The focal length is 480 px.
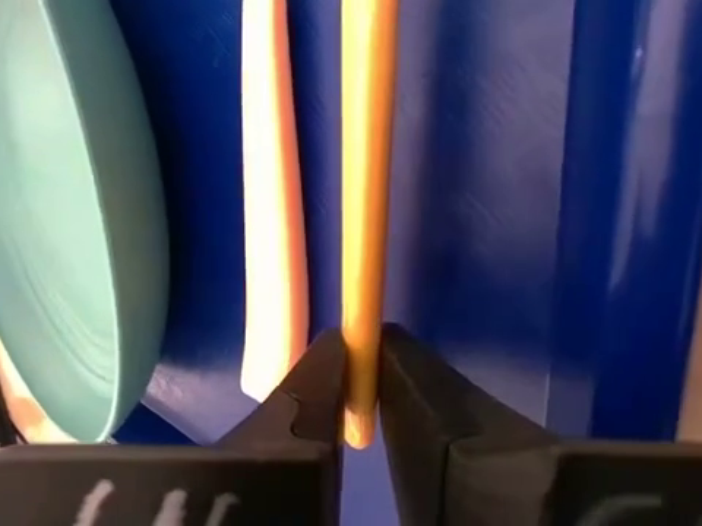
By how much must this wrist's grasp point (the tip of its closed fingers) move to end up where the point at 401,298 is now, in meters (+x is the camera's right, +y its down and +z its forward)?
(0.011, -0.011, 0.003)

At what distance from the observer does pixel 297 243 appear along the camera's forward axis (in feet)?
0.413

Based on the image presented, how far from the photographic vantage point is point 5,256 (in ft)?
0.868

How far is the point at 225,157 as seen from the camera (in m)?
0.140

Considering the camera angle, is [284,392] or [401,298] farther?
[401,298]

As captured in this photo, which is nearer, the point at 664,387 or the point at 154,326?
the point at 664,387

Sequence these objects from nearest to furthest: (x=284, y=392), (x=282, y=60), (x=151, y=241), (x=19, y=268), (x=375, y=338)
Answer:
(x=284, y=392) < (x=375, y=338) < (x=282, y=60) < (x=151, y=241) < (x=19, y=268)

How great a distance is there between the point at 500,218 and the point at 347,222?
3.0 centimetres

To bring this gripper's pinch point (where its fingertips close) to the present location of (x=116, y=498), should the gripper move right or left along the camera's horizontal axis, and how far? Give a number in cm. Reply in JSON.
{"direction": "left", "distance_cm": 1.8}

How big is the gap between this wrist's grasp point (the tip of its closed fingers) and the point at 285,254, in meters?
0.032

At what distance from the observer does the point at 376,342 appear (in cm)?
9.4

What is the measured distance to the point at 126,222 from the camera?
5.10 inches

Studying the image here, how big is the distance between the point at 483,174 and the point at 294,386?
53mm

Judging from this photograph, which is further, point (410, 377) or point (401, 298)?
point (401, 298)

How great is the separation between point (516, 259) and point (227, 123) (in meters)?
0.089

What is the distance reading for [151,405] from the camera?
0.233m

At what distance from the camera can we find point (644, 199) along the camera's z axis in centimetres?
7.3

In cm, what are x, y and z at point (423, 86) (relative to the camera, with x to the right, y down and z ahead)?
(1.4, -3.5, 9.5)

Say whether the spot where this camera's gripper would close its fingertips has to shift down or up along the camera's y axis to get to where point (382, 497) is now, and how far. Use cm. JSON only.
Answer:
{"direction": "down", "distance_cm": 4.9}

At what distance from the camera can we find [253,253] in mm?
131

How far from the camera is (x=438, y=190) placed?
0.099 metres

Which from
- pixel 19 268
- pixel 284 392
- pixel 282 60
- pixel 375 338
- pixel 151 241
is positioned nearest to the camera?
pixel 284 392

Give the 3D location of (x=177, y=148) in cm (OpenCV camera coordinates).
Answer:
(-5.9, -3.9, 15.5)

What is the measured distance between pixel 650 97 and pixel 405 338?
2.24 inches

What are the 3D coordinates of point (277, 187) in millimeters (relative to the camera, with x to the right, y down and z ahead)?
(-19, -20, 121)

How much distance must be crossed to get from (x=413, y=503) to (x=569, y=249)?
0.050 metres
